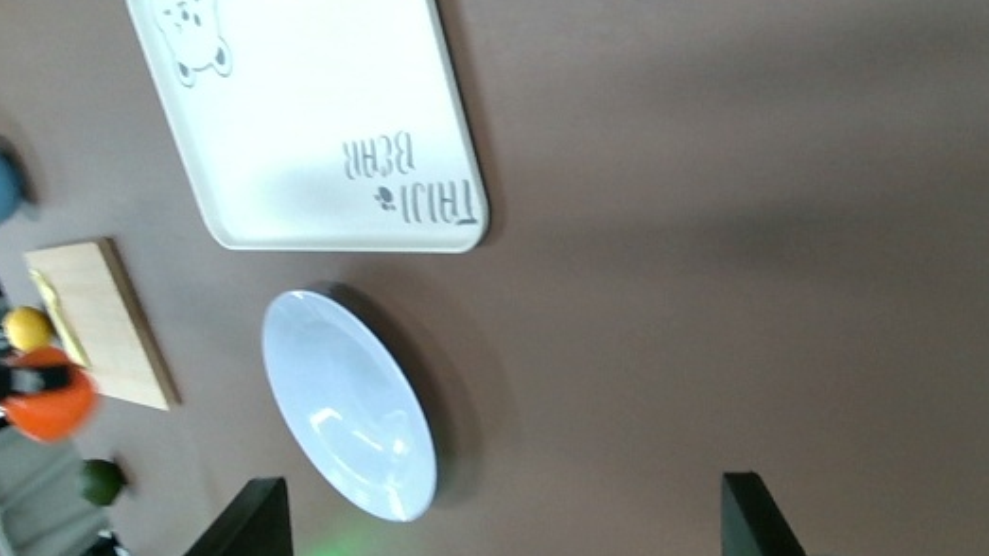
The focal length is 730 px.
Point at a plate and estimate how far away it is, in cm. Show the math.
Pixel: (348, 403)
Edges: (287, 294), (412, 519)
Size in the image = √((412 - 287)² + (519 - 294)²) = 257 px
Physical size ≈ 21.5 cm
Depth = focal length · physical size / size in the image = 730 · 21.5 / 257 = 61.1 cm
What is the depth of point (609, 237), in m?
0.430
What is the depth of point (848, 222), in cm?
34.0
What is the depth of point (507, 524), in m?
0.595
